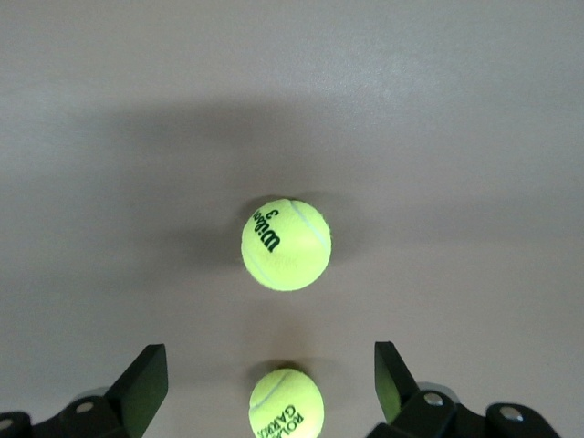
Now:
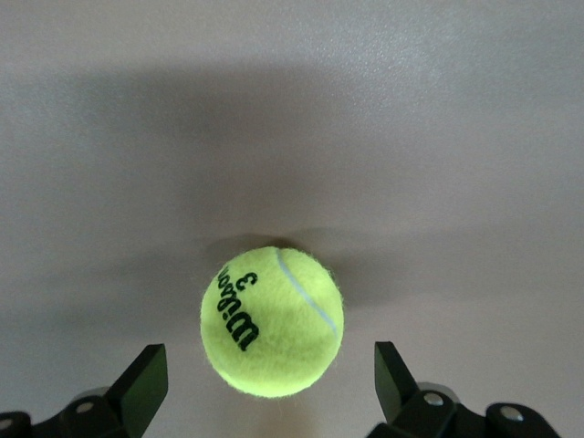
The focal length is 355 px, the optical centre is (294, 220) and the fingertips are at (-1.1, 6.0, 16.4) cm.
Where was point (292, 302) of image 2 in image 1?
[299, 225]
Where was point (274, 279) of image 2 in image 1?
[288, 212]
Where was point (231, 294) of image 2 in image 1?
[263, 221]
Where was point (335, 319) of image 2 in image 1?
[325, 238]
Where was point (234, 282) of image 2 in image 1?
[265, 215]
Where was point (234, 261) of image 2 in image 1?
[263, 206]
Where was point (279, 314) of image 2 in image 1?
[292, 231]
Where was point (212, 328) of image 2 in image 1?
[250, 243]
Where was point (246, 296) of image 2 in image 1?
[272, 221]
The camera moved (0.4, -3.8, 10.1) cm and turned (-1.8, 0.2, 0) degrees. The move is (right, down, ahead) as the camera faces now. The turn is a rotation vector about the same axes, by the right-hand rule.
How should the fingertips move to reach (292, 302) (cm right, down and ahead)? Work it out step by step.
Same point in image 1: (299, 225)
Lens distortion: small
Corrected for the turn = (299, 225) rotated by (1.8, -0.2, 0) degrees = (298, 214)
Shift in y = 214 − 302 = -88 px
Pixels from centre = 214 − 220 = -6 px
Depth = (focal length × move down − pixels from centre × move ahead) ÷ shift = (355 × (-3.8) − (-6) × 10.1) ÷ (-88) = (-1349 − (-60.6)) ÷ (-88) = -1288.4 ÷ (-88) = 14.6 cm
Right of the camera = (x − centre x) × depth ÷ focal length = (292 − 294) × 14.6 ÷ 355 = -0.1 cm
Down from the camera = (y − centre y) × depth ÷ focal length = (302 − 220) × 14.6 ÷ 355 = 3.4 cm
Offset = (right, down, depth) − fingertips = (-0.1, 3.4, 14.6) − (-1.1, 6.0, 16.4) = (1.0, -2.6, -1.8) cm
Between the fingers? no
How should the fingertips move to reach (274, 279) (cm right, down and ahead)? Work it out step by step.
Same point in image 1: (288, 212)
Lens distortion: small
Corrected for the turn = (288, 212) rotated by (1.8, -0.2, 0) degrees = (287, 201)
Shift in y = 201 − 279 = -78 px
Pixels from centre = 201 − 220 = -19 px
Depth = (focal length × move down − pixels from centre × move ahead) ÷ shift = (355 × (-3.8) − (-19) × 10.1) ÷ (-78) = (-1349 − (-191.9)) ÷ (-78) = -1157.1 ÷ (-78) = 14.8 cm
Right of the camera = (x − centre x) × depth ÷ focal length = (274 − 294) × 14.8 ÷ 355 = -0.8 cm
Down from the camera = (y − centre y) × depth ÷ focal length = (279 − 220) × 14.8 ÷ 355 = 2.5 cm
Offset = (right, down, depth) − fingertips = (-0.8, 2.5, 14.8) − (-1.1, 6.0, 16.4) = (0.3, -3.5, -1.6) cm
Between the fingers? no
